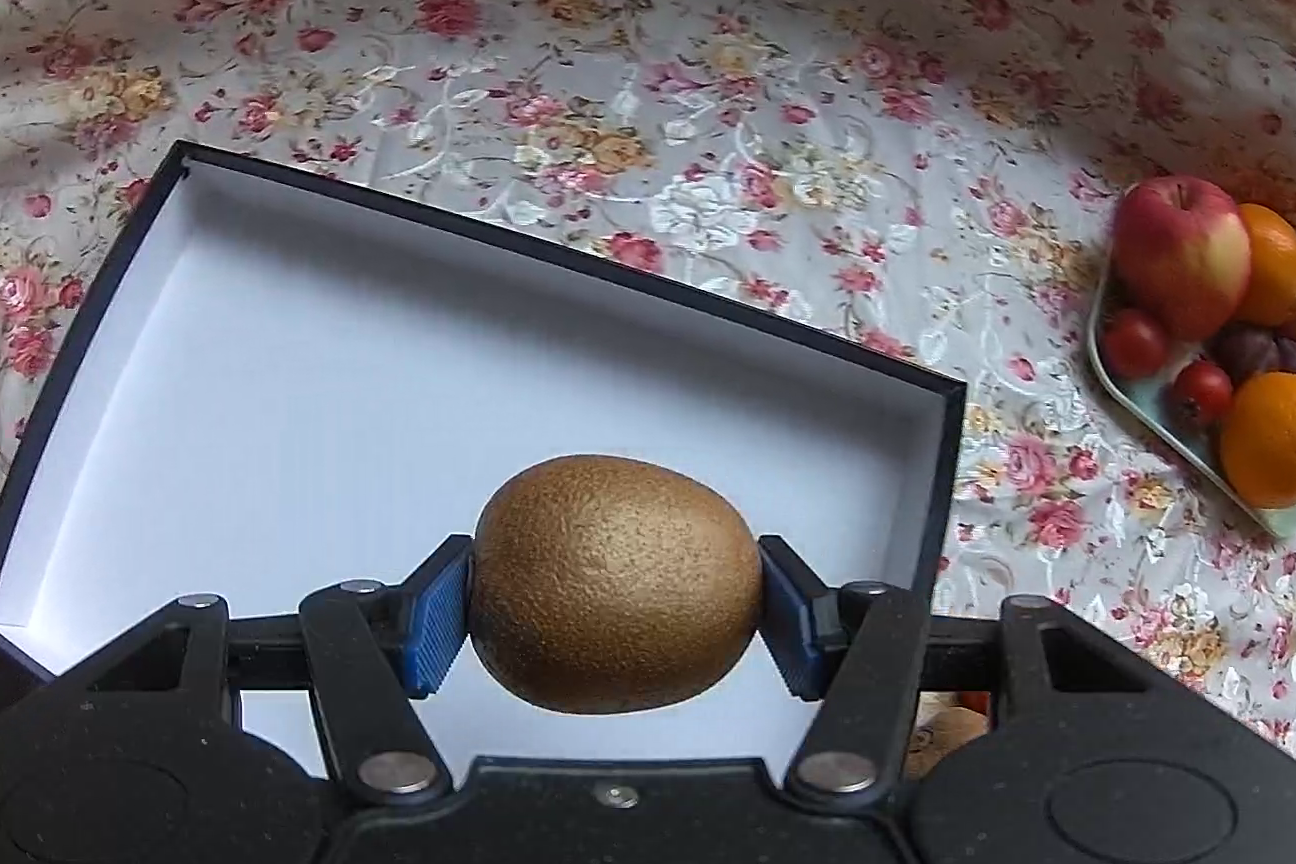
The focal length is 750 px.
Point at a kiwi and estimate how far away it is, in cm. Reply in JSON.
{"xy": [615, 590], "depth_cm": 11.6}
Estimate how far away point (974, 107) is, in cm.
34.8
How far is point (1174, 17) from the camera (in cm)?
26.9
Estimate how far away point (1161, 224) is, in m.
0.263
